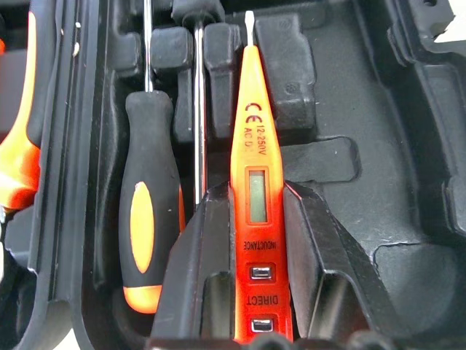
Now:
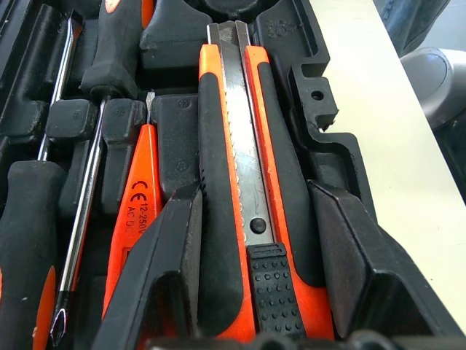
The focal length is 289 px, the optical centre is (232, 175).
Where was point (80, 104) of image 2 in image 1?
[178, 33]
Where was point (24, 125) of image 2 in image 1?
[127, 58]
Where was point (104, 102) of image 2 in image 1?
[197, 29]
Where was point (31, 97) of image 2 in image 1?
[124, 30]
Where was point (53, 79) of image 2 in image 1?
[137, 9]
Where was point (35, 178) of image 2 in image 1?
[152, 107]
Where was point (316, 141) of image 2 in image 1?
[430, 52]
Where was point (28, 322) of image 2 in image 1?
[176, 228]
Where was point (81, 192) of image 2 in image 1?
[194, 118]
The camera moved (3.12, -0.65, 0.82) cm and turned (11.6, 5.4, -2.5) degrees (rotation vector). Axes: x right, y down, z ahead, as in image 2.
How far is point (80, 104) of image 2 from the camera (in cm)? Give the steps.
Match in image 1: (178, 33)
Lens distortion: small
Without the rotation = (178, 33) rotated by (-11.6, -5.4, 2.5) degrees = (159, 95)
Parallax in x = 159 − 80 = 79 px
Pixels from centre = 159 − 232 = -73 px
Depth = (focal length × move right − pixels from centre × move ahead) / parallax = (289 × 3.12 − (-73) × 0.82) / 79 = (901.68 − (-59.86)) / 79 = 961.54 / 79 = 12.2 cm
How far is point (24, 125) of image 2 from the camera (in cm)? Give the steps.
Match in image 1: (127, 58)
Lens distortion: small
Without the rotation = (127, 58) rotated by (-11.6, -5.4, 2.5) degrees = (106, 114)
Parallax in x = 106 − 24 = 82 px
Pixels from centre = 106 − 232 = -126 px
Depth = (focal length × move right − pixels from centre × move ahead) / parallax = (289 × 3.12 − (-126) × 0.82) / 82 = (901.68 − (-103.32)) / 82 = 1005 / 82 = 12.3 cm
